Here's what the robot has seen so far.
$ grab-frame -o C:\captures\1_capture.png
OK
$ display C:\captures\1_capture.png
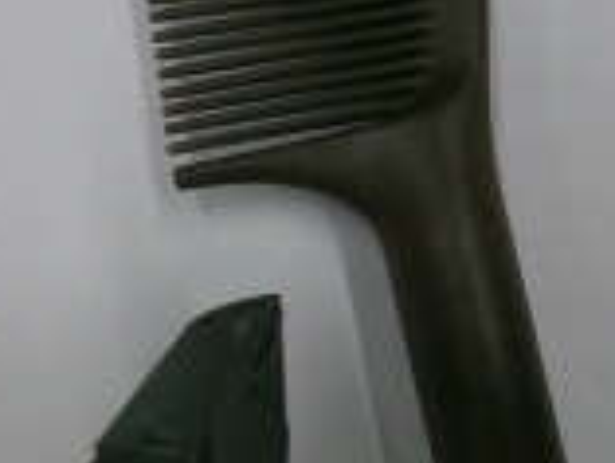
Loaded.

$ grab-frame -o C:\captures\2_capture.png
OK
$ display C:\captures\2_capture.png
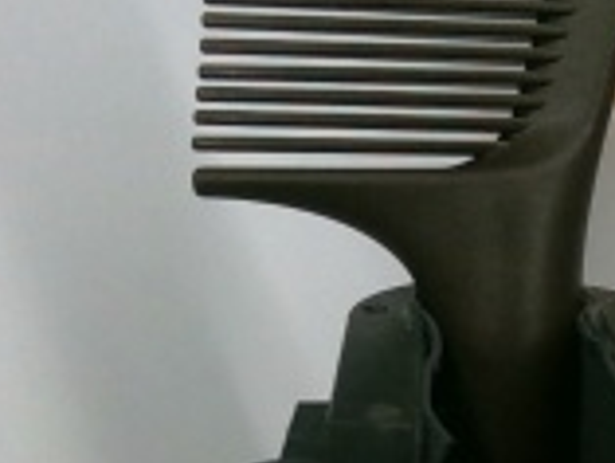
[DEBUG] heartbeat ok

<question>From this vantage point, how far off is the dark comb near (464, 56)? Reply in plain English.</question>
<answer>8.2 centimetres from the camera.</answer>
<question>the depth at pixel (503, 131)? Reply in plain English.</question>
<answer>I'd say 8.1 centimetres.</answer>
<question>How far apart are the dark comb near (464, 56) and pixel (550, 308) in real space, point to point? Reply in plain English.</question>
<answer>Estimated: 2.6 centimetres.</answer>
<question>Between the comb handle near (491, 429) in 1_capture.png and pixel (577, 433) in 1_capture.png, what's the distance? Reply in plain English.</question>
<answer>Roughly 2.5 centimetres.</answer>
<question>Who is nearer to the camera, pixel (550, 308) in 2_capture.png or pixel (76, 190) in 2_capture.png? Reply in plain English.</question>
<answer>That's pixel (550, 308) in 2_capture.png.</answer>
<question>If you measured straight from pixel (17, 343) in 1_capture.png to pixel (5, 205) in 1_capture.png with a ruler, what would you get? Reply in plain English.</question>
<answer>That's roughly 1.9 centimetres.</answer>
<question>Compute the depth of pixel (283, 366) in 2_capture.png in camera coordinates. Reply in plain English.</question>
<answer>19.2 centimetres from the camera.</answer>
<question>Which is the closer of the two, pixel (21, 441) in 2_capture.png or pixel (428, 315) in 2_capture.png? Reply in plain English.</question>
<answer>Pretty sure it's pixel (428, 315) in 2_capture.png.</answer>
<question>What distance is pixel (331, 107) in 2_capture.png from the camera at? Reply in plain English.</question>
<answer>Looks like 8.3 centimetres.</answer>
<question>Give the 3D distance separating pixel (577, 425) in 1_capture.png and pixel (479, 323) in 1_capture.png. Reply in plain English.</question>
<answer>~3.0 centimetres</answer>
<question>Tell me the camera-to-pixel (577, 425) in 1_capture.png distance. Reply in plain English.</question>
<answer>The camera is 12.9 centimetres from pixel (577, 425) in 1_capture.png.</answer>
